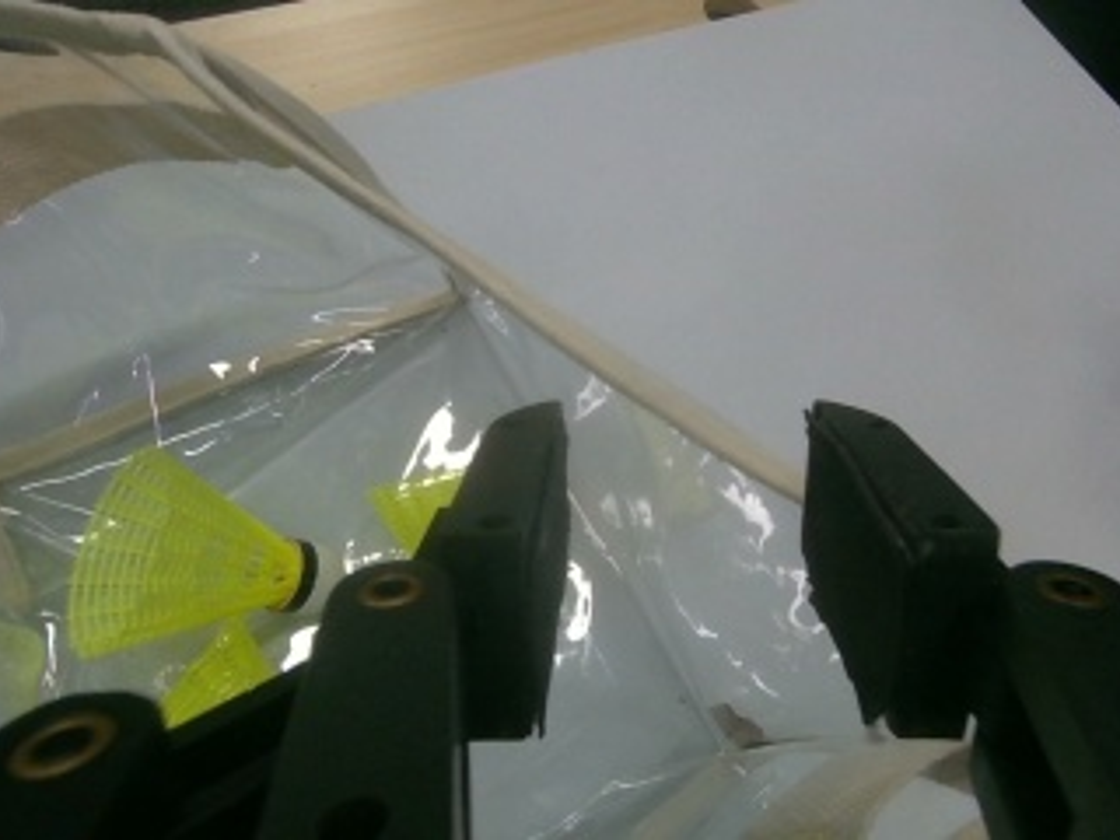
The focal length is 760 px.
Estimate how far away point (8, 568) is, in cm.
26.1
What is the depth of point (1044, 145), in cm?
54.5
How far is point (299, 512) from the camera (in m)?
0.30
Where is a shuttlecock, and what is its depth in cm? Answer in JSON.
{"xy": [166, 554], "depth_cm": 22.7}
